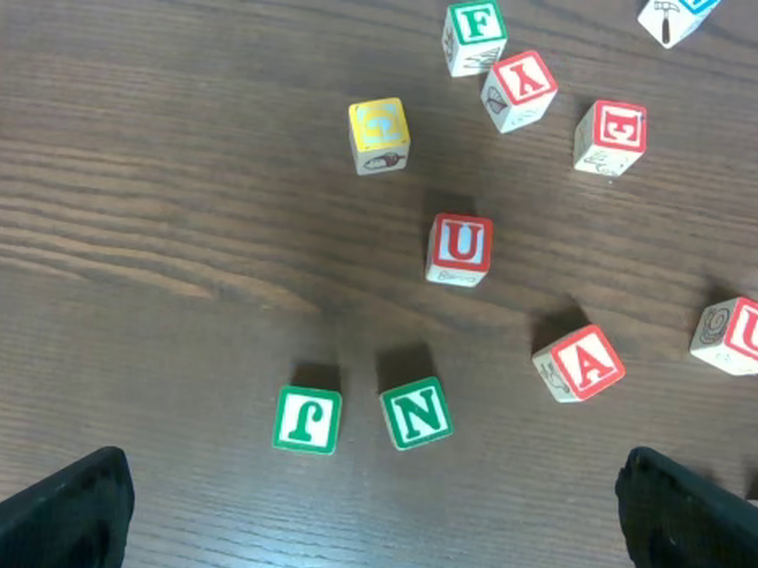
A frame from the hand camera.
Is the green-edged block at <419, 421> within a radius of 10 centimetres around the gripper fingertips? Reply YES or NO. NO
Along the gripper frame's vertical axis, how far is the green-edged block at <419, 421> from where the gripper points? down by 9.6 centimetres
